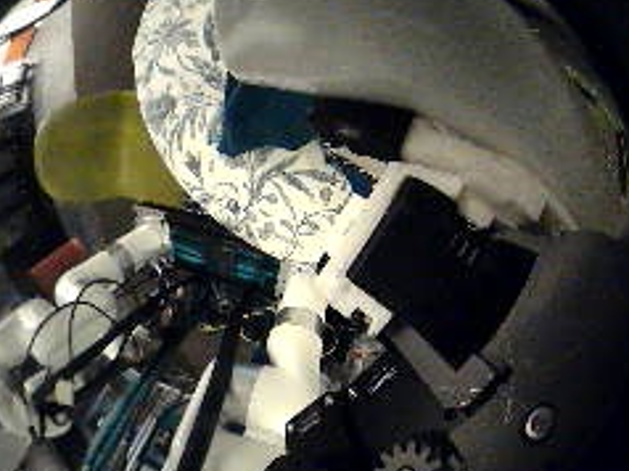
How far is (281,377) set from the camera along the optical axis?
243mm

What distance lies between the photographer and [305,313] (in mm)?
352

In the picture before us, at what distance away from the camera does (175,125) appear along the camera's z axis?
11.36 inches

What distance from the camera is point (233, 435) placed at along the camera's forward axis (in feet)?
0.569

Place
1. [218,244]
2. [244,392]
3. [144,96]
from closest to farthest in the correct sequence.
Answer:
[244,392], [144,96], [218,244]

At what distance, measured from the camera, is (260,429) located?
0.185 meters

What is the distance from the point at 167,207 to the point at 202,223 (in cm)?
12.7

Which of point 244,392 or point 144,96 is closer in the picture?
point 244,392

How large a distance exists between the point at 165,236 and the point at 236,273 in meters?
0.234

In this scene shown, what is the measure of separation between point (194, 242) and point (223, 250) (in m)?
0.090

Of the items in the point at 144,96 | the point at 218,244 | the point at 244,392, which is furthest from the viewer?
the point at 218,244

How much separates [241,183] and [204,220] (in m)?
0.204

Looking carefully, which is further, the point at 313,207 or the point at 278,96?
the point at 313,207

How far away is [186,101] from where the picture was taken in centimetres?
26.9

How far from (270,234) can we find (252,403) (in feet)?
0.922

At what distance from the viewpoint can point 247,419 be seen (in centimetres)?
18.6

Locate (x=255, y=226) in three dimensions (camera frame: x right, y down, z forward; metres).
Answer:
(-0.111, -0.018, 0.370)

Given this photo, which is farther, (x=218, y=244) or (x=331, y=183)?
(x=218, y=244)

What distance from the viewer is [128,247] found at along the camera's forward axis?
14.34 inches

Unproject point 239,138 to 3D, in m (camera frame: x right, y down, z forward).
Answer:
(-0.097, -0.132, 0.247)

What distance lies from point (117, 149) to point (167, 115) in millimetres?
653

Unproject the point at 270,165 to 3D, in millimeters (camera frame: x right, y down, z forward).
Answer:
(-69, -116, 320)

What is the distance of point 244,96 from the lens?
206 millimetres
